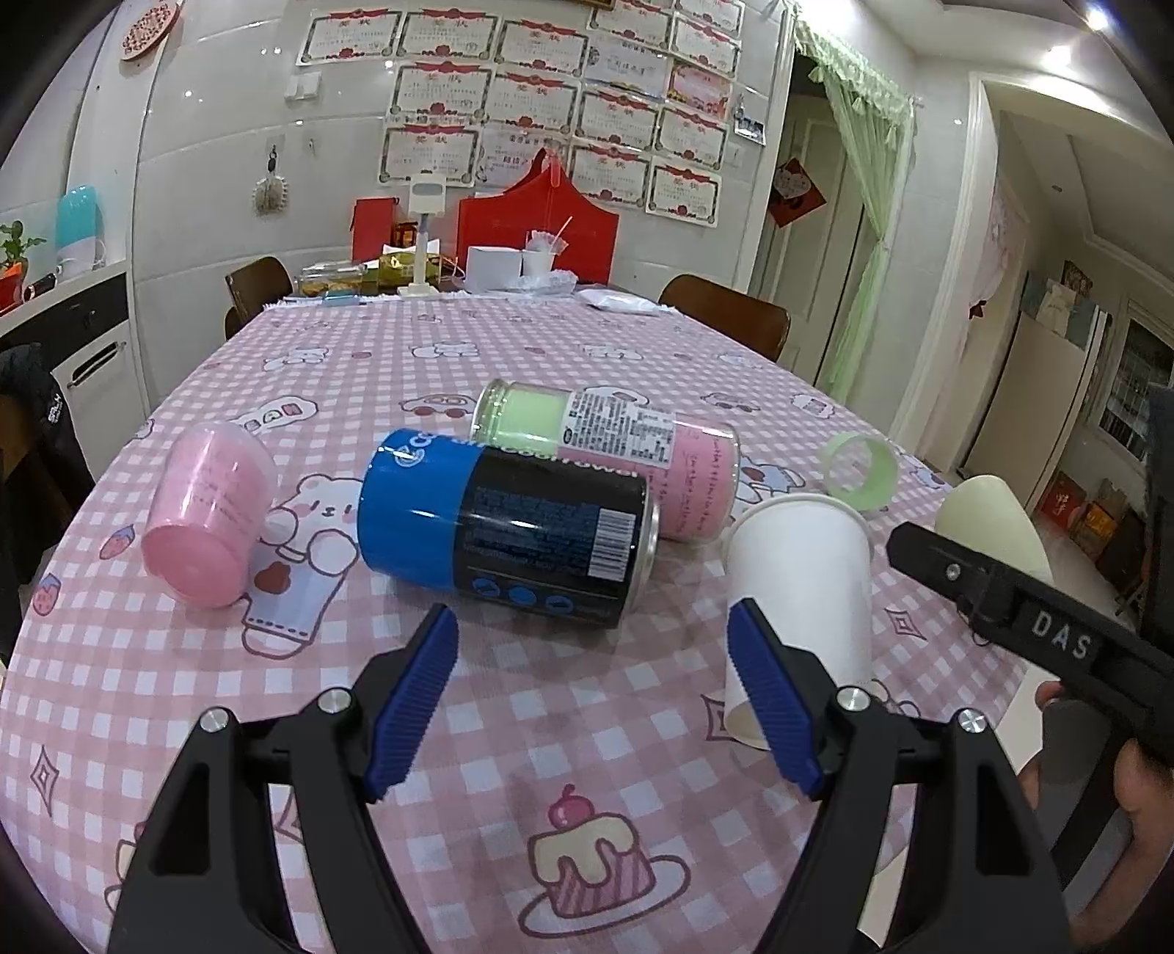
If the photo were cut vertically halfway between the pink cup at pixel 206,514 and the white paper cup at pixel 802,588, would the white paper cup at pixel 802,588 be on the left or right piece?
right
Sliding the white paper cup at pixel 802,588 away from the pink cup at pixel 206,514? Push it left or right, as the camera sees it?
right
